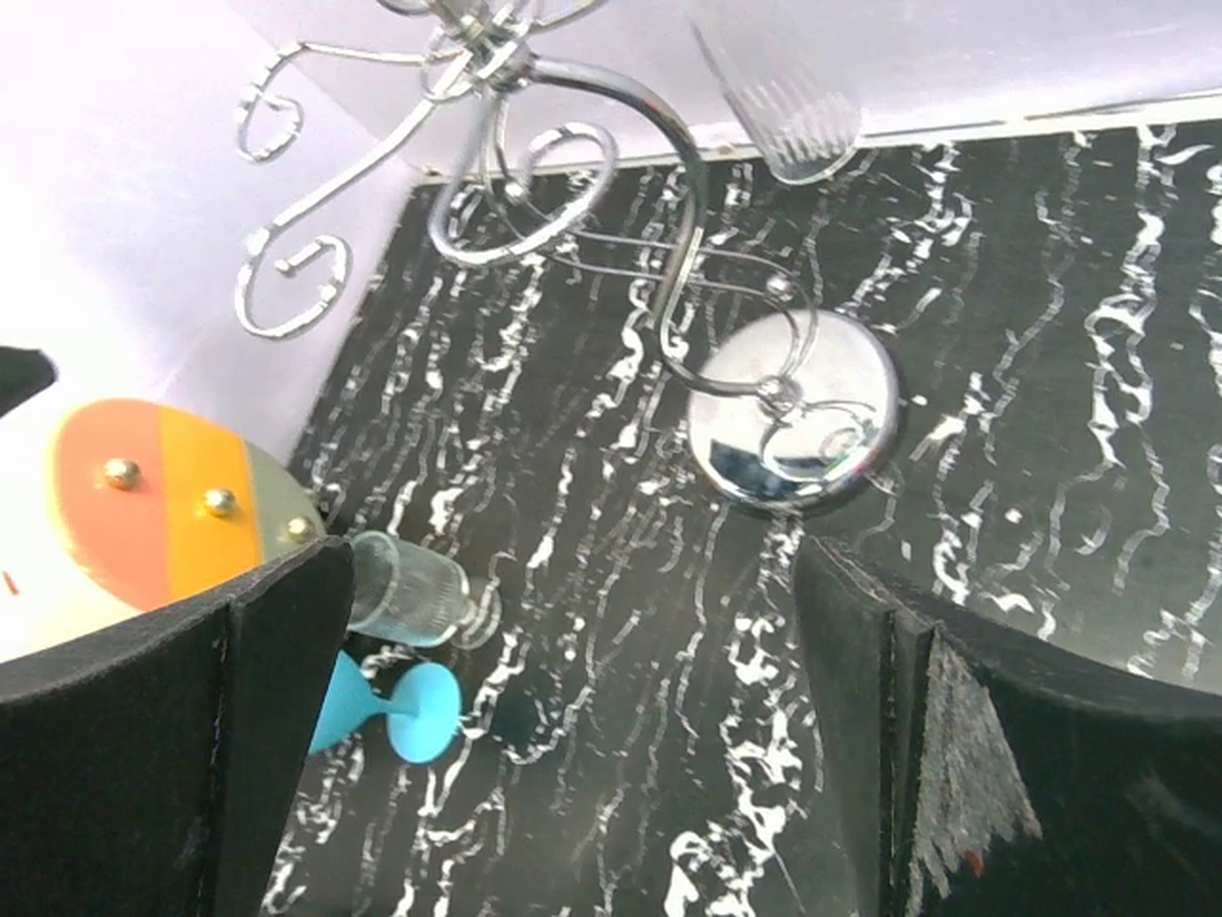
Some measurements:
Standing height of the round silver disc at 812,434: 1.1 in
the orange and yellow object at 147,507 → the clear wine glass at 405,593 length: 8.4 in
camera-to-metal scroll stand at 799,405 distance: 18.8 in
